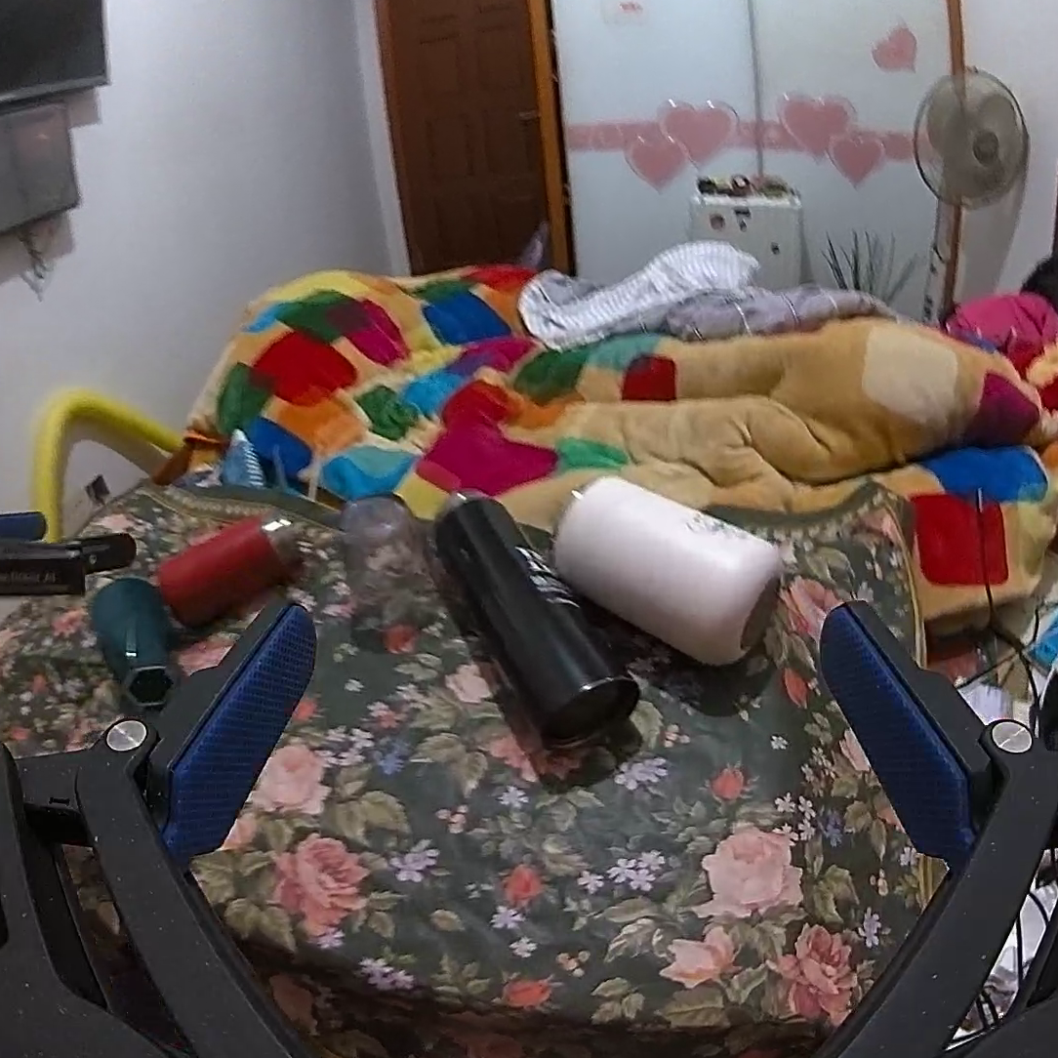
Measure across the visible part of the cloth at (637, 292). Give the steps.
Real size ≈ 47.2 cm
Edge pixels: (522, 316), (757, 269)
Apparent size = √((757 − 522)² + (316 − 269)²) = 240 px
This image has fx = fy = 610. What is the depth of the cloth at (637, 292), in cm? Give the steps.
Depth = focal length × real size / apparent size = 610 × 47.2 / 240 = 120.0 cm
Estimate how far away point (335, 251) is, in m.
2.487
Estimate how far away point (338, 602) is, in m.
0.445
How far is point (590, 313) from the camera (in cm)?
107.1
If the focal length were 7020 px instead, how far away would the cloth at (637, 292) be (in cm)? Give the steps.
Depth = focal length × real size / apparent size = 7020 × 47.2 / 240 = 1380.6 cm
